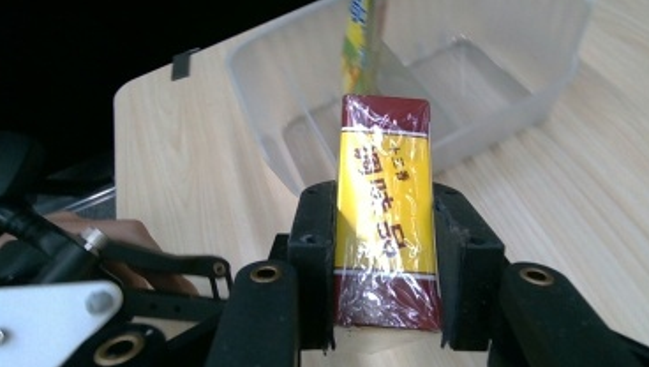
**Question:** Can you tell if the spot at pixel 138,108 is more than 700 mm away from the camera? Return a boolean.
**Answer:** False

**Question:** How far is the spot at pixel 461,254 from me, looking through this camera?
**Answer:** The depth is 71 mm.

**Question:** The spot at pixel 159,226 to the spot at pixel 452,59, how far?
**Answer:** Best guess: 313 mm.

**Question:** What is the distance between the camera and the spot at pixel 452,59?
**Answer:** I'd say 366 mm.

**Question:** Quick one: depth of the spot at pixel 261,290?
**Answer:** Somewhere near 65 mm.

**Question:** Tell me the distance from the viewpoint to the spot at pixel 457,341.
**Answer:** It's about 76 mm away.

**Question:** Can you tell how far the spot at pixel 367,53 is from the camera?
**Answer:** About 230 mm from the camera.

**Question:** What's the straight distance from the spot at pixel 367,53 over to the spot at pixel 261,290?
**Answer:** Around 195 mm, point to point.

